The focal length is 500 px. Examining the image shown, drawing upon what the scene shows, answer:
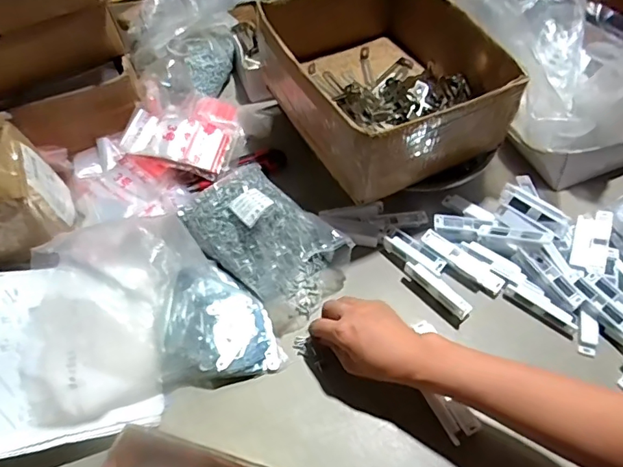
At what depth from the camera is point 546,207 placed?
65.3cm

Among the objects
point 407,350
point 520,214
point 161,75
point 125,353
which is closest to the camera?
point 407,350

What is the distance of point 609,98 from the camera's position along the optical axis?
642 millimetres

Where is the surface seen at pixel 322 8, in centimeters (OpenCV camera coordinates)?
(1.6, -30.9, 68.5)

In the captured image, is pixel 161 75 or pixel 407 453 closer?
pixel 407 453

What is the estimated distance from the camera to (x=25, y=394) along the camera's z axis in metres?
0.54

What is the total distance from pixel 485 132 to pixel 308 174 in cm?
27.4

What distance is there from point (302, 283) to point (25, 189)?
337 millimetres

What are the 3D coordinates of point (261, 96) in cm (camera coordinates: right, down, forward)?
(-8.4, -23.1, 84.8)

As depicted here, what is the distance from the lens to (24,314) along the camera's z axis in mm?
582

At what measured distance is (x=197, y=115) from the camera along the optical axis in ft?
2.54

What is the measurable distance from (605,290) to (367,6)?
51.4 centimetres

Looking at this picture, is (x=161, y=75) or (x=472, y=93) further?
(x=161, y=75)

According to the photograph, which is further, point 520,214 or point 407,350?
point 520,214

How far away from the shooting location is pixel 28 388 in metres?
0.54

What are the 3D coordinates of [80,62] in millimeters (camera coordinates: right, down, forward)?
(-314, -234, 692)

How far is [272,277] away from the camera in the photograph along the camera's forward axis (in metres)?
0.64

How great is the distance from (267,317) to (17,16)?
458mm

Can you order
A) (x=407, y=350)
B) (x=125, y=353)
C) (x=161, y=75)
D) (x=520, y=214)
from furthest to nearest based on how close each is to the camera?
(x=161, y=75)
(x=520, y=214)
(x=125, y=353)
(x=407, y=350)

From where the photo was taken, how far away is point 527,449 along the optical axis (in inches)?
20.93

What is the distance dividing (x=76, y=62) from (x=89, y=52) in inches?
0.86

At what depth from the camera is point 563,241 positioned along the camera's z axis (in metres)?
0.65

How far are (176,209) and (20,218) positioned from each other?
0.593 feet
